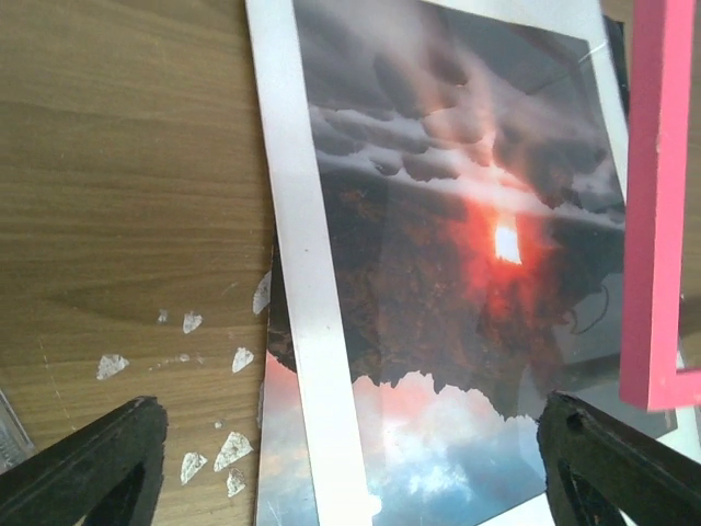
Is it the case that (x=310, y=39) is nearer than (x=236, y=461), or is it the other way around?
(x=236, y=461)

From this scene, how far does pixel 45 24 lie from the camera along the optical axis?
174 millimetres

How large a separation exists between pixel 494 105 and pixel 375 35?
9.3 cm

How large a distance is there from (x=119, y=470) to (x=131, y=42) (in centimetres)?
18.5

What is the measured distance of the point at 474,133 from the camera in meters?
0.271

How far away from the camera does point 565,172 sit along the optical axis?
1.001 ft

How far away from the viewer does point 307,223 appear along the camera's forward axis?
21.1cm

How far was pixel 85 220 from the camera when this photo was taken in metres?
0.171

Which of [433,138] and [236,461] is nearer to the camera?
[236,461]

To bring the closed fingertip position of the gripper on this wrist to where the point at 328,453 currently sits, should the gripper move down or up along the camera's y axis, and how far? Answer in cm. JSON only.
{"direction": "down", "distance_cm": 5.1}

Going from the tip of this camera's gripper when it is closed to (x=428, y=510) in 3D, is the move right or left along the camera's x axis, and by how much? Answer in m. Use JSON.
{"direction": "right", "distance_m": 0.040}

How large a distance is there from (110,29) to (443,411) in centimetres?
24.1

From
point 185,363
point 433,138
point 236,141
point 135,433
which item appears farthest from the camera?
point 433,138

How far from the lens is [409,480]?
0.212 metres

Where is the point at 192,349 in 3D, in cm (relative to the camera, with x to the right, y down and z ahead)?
(-6.6, 3.4, 18.1)

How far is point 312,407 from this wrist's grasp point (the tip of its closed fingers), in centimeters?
10.8

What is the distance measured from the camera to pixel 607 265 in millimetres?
311

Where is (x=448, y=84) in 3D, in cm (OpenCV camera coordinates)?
(6.2, -11.4, 26.8)

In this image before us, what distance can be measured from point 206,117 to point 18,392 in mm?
134

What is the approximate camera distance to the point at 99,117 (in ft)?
0.585

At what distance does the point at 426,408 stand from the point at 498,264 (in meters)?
0.099

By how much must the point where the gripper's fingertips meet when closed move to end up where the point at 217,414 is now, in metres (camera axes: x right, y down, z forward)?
(-0.057, 0.028, 0.086)

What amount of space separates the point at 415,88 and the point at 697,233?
305 mm

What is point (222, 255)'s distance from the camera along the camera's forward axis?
0.632 ft

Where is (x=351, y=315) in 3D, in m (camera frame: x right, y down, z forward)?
(0.001, 0.023, 0.213)

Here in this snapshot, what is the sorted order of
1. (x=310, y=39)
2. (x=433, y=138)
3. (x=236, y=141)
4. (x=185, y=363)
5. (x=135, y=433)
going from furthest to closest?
(x=433, y=138) → (x=310, y=39) → (x=236, y=141) → (x=185, y=363) → (x=135, y=433)

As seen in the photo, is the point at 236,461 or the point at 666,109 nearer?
the point at 236,461
